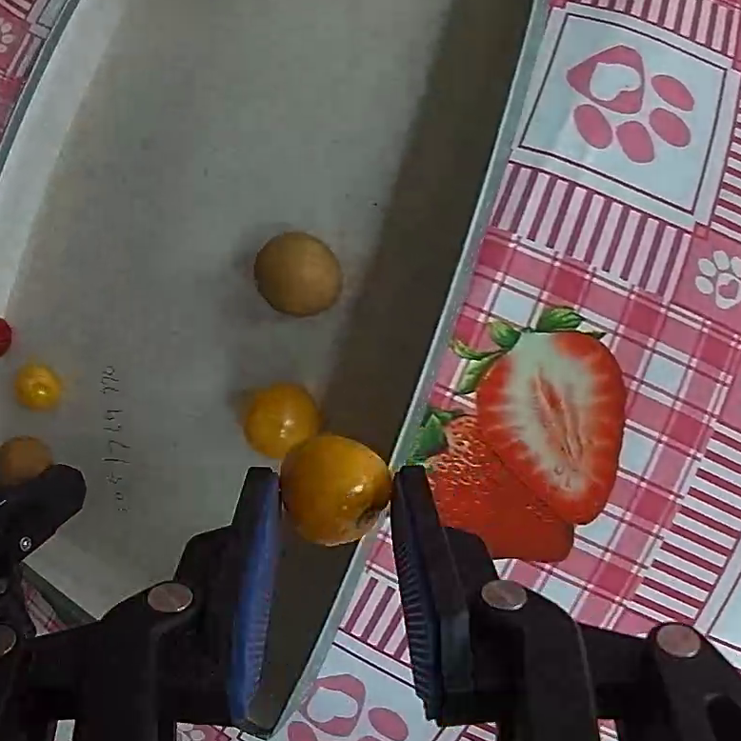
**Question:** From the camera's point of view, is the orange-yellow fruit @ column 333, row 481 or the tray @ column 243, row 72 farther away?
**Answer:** tray

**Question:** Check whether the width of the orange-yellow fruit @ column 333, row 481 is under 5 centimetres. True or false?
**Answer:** true

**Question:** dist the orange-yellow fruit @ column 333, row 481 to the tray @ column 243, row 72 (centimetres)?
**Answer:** 17.8

